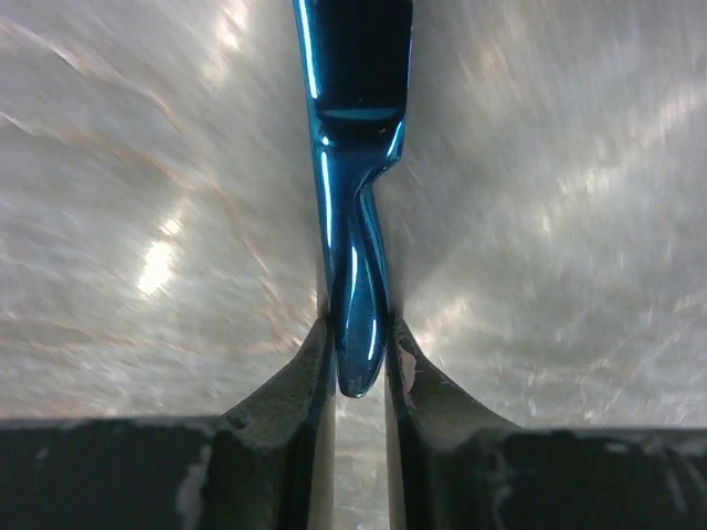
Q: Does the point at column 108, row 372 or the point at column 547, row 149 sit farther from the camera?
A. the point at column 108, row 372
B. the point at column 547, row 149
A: A
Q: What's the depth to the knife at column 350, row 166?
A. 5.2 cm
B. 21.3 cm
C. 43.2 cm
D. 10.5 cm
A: D
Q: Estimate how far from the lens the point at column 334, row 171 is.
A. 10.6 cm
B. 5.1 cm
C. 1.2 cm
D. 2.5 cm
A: A
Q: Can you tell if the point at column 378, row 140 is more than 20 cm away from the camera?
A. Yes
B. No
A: B
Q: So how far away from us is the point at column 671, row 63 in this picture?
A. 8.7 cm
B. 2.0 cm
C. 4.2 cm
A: A
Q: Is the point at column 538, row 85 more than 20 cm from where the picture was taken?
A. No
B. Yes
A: A
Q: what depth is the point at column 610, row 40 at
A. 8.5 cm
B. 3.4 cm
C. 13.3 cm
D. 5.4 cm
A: A
